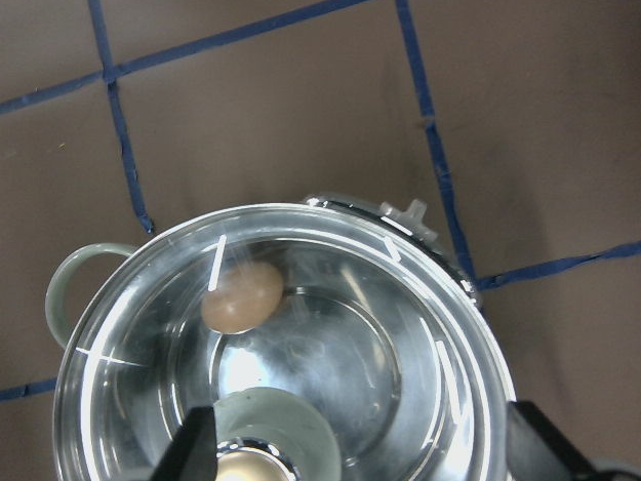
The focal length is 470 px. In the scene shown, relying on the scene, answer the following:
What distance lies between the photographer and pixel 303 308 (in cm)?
34.7

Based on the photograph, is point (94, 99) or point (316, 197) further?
point (94, 99)

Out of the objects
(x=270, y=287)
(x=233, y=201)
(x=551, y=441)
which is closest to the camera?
(x=551, y=441)

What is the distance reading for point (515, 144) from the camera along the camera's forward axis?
0.355m

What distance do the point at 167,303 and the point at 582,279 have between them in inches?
11.59

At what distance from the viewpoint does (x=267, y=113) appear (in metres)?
0.378

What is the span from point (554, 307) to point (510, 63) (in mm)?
187

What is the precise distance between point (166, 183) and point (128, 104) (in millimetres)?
73

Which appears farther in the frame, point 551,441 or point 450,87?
point 450,87

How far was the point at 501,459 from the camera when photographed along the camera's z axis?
0.774ft

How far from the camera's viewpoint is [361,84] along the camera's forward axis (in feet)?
1.210

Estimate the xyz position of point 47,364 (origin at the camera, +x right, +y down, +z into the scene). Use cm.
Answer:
(-23.1, 10.5, 40.3)

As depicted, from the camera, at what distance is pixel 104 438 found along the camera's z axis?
27.3cm

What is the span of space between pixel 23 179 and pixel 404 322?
0.338 meters

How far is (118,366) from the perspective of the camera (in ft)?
0.910

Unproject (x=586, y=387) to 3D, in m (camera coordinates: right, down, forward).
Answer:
(0.199, 0.110, 0.352)

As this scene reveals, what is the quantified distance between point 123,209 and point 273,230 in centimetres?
19.6

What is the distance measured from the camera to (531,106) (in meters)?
0.353

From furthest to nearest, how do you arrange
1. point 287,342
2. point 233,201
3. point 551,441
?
point 233,201 > point 287,342 > point 551,441

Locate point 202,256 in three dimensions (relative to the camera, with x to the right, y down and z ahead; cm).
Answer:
(-6.7, 0.9, 26.9)

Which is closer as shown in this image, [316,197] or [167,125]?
[316,197]

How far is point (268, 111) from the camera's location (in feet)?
1.240

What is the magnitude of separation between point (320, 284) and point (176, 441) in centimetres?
21.6
